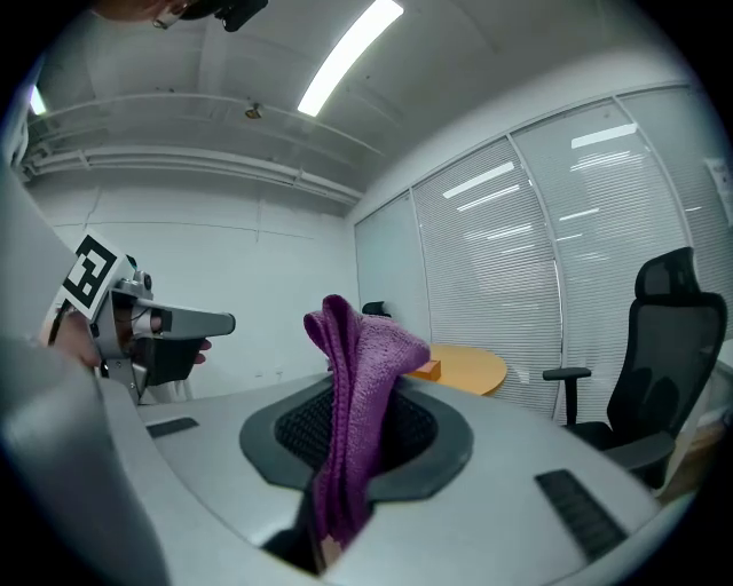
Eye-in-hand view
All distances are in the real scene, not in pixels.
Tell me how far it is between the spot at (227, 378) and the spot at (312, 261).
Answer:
Somewhere around 1.881 m.
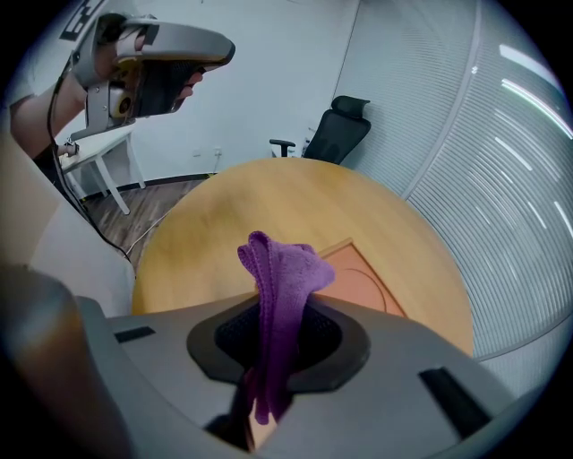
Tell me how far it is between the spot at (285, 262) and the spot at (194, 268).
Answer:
Somewhere around 0.181 m.
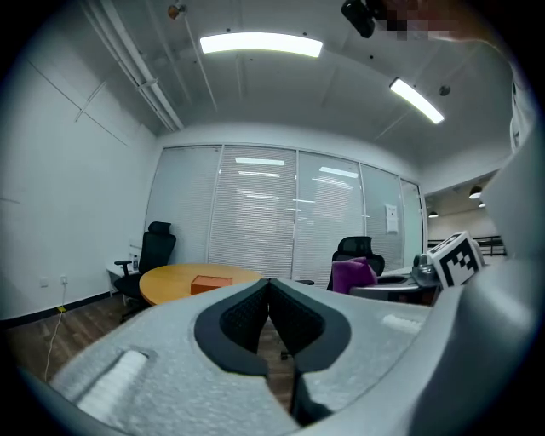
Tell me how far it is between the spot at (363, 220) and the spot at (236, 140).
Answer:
Somewhere around 2.299 m.
